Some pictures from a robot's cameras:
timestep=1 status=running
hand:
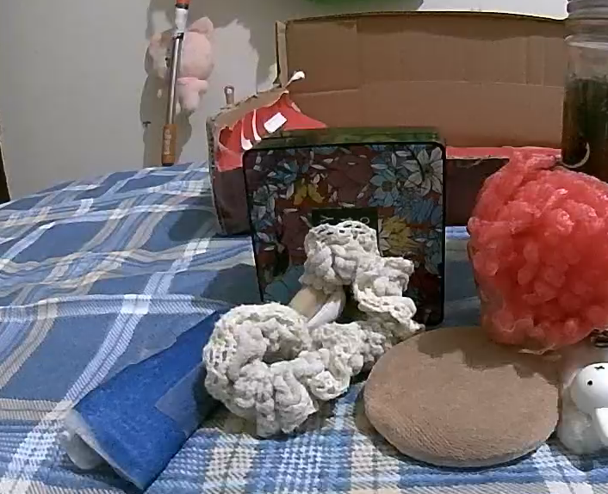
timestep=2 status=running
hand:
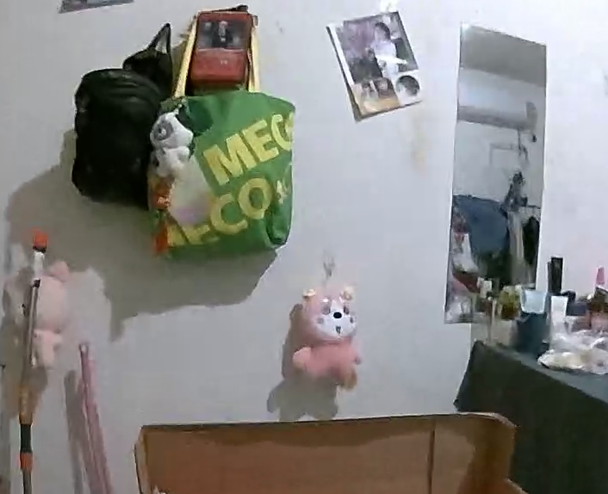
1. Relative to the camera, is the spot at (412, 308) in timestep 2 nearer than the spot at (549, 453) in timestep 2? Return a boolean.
False
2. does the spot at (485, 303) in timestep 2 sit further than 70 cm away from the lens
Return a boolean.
True
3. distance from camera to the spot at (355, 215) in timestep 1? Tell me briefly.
17.9 cm from the camera.
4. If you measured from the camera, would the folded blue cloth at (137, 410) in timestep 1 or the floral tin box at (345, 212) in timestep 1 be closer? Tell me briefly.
Should be the folded blue cloth.
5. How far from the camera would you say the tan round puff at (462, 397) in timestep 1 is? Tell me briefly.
It's about 12.8 cm away.
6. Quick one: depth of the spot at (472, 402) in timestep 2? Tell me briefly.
137.8 cm, roughly.
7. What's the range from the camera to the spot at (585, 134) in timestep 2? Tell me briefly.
About 148.1 cm.
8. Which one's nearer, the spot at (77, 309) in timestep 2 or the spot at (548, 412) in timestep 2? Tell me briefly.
The spot at (548, 412) in timestep 2 is in front.
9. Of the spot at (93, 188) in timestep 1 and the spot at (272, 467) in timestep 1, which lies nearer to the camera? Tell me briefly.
The spot at (272, 467) in timestep 1 is closer.
